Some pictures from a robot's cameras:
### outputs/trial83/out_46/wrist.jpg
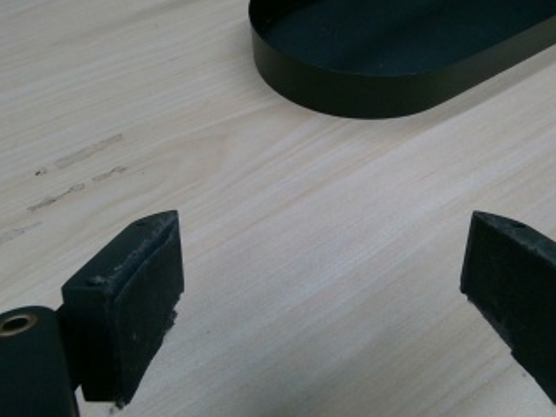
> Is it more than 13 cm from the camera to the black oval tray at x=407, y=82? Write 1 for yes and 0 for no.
1
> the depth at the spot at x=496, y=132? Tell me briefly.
Looks like 21.9 cm.
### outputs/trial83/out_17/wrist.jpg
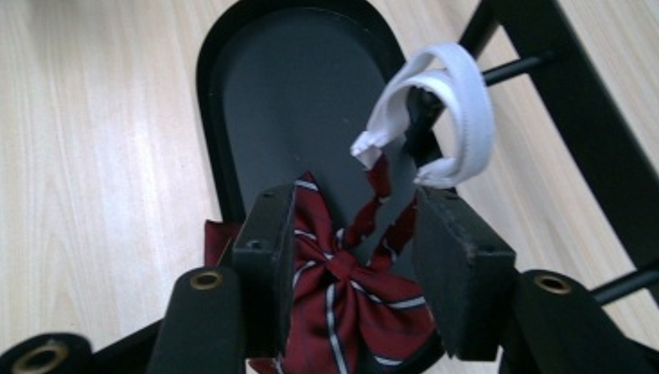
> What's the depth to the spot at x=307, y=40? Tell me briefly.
32.1 cm, roughly.
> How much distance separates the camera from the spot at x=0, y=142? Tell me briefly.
Close to 29.8 cm.
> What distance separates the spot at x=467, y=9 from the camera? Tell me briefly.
Maybe 33.6 cm.
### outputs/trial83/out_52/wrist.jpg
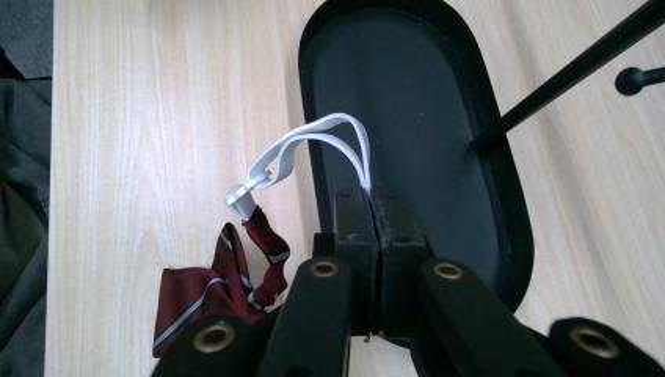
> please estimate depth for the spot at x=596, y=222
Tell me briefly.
About 28.9 cm from the camera.
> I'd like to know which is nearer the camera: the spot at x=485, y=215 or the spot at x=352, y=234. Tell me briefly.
The spot at x=352, y=234, it seems.
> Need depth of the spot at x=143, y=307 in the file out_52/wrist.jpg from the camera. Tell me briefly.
Roughly 24.6 cm.
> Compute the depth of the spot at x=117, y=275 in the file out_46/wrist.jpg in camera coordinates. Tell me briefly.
It's 6.7 cm away.
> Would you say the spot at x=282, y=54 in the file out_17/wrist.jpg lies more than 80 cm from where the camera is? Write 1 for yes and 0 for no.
0
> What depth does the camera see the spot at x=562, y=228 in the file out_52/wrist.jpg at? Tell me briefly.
Roughly 28.5 cm from the viewpoint.
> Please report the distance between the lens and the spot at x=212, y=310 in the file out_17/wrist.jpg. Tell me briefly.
Maybe 6.1 cm.
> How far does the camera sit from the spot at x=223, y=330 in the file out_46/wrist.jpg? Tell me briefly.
It's about 16.3 cm away.
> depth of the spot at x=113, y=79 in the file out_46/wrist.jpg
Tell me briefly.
26.7 cm from the camera.
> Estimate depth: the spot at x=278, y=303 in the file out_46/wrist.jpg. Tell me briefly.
Estimated at 16.9 cm.
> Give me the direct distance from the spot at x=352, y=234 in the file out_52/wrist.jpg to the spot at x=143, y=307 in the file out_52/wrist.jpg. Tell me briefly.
Straight line: 23.1 cm.
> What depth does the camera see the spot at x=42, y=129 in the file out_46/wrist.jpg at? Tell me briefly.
Estimated at 24.2 cm.
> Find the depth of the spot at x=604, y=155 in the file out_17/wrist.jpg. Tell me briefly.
Estimated at 11.0 cm.
